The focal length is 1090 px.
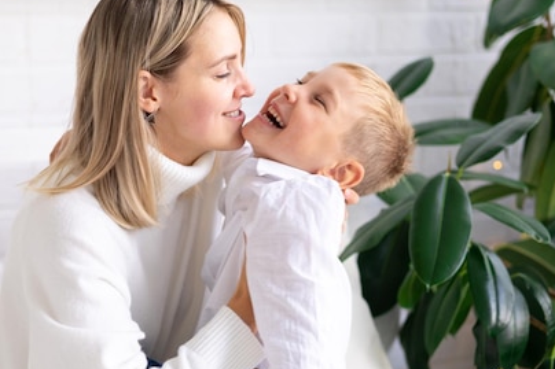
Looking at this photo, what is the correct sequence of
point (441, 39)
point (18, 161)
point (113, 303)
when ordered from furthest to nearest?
point (441, 39) > point (18, 161) > point (113, 303)

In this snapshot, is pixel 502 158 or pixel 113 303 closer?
pixel 113 303

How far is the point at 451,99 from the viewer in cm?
257

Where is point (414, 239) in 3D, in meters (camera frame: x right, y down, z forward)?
(0.22, 0.09, 1.75)

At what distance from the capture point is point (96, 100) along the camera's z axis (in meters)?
1.47

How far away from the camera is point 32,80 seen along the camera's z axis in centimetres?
211

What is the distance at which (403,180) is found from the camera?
224 cm

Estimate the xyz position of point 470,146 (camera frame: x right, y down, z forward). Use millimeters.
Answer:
(338, -67, 1909)

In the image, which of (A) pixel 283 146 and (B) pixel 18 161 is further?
(B) pixel 18 161

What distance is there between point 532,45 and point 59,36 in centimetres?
100

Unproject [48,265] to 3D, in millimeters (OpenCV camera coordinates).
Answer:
(-294, 104, 1395)

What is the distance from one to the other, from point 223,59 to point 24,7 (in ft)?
2.40

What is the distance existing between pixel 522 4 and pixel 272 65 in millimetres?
531

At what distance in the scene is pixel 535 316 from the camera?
1913 millimetres

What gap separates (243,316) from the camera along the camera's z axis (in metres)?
1.42

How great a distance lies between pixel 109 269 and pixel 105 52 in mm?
294

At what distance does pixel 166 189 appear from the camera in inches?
59.6

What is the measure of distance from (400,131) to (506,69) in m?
0.86

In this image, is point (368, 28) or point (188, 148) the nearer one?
point (188, 148)

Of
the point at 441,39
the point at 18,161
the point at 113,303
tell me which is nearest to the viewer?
the point at 113,303

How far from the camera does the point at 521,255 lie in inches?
88.4

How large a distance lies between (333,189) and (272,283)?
16 cm

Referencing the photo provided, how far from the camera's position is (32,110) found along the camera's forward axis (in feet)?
6.94
